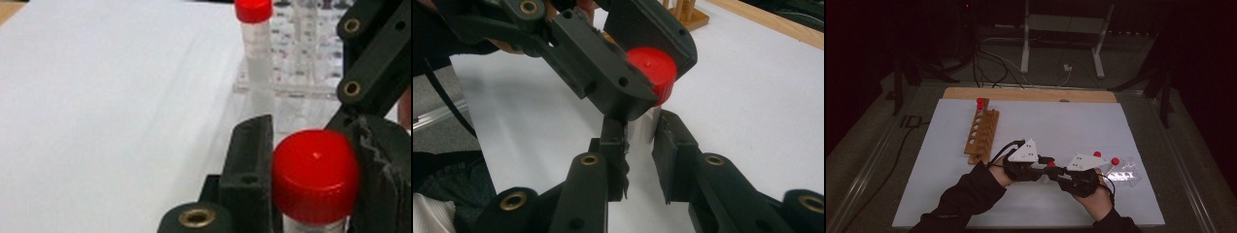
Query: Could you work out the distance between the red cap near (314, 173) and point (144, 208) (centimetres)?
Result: That's roughly 23.1 cm.
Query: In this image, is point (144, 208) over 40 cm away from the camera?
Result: No
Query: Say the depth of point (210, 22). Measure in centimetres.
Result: Depth: 46.8 cm.
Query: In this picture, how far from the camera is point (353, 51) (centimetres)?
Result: Depth: 13.4 cm.
